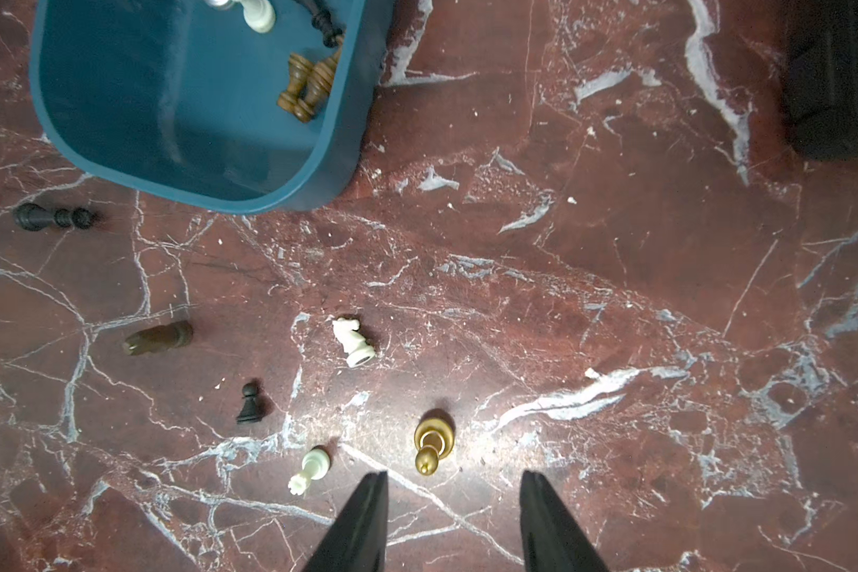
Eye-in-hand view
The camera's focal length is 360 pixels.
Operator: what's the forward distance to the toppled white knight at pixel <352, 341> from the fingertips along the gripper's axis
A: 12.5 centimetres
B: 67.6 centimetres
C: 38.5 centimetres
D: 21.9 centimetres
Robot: A: 12.5 centimetres
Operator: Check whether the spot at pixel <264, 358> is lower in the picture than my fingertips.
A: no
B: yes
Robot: A: no
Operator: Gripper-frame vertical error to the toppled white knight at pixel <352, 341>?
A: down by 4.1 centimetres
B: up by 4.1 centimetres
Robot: A: down by 4.1 centimetres
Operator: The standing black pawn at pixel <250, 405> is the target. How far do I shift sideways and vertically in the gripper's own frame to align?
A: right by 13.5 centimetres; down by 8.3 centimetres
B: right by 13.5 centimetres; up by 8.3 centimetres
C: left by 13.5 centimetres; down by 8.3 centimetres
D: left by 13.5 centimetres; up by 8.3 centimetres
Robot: C: left by 13.5 centimetres; down by 8.3 centimetres
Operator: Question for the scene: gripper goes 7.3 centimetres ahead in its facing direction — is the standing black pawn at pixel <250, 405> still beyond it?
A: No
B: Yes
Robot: B: Yes
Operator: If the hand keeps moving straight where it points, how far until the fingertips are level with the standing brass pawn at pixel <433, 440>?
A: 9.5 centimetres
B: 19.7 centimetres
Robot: A: 9.5 centimetres
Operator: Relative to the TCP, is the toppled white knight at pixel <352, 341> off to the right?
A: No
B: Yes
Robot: A: No
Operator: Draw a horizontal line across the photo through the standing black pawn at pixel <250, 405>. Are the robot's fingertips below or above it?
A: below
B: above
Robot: A: below
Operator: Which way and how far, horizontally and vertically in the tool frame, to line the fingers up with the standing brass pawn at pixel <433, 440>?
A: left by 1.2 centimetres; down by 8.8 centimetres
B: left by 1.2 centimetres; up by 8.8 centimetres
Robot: A: left by 1.2 centimetres; down by 8.8 centimetres
